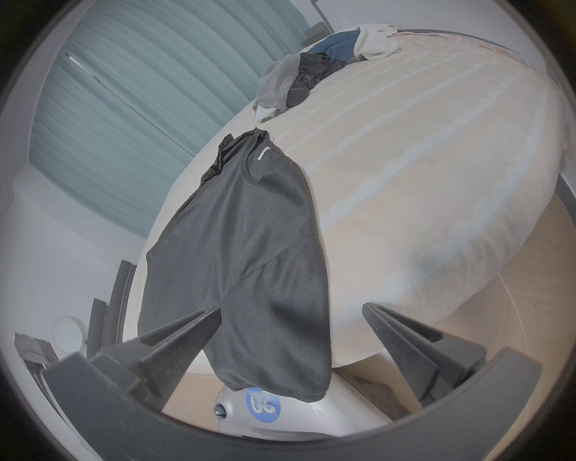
Prompt: How much farther away does the surface at <370, 114> sit than the surface at <394, 123>?
Response: 1.2 inches.

Prompt: How much farther away does the surface at <160, 304> sit than the surface at <369, 116>?
Response: 3.8 inches.

Prompt: Who is nearer to the camera, the surface at <390, 192> or the surface at <201, 119>?
Response: The surface at <390, 192>.

Prompt: What distance is the surface at <368, 187> from the camera at?
Response: 4.9 inches.

